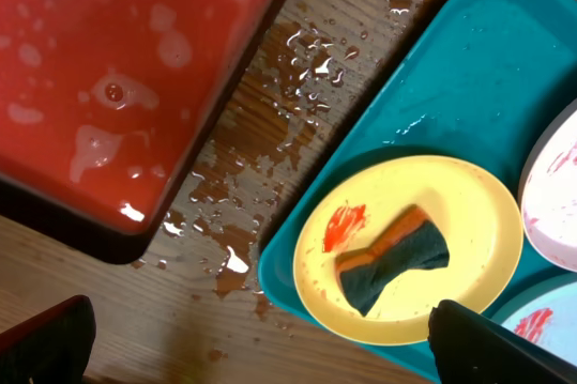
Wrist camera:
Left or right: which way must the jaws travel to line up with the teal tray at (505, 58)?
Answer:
Right.
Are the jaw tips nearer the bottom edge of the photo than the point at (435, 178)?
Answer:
Yes.
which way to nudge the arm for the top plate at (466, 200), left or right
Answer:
Right.
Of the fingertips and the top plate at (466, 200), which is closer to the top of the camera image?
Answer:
The top plate at (466, 200).
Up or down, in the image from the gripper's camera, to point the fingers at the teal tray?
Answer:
Up.
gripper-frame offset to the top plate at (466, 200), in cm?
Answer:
Right by 16.6 cm / down by 5.8 cm / forward by 18.0 cm.
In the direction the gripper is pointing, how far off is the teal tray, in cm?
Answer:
About 18.7 cm.
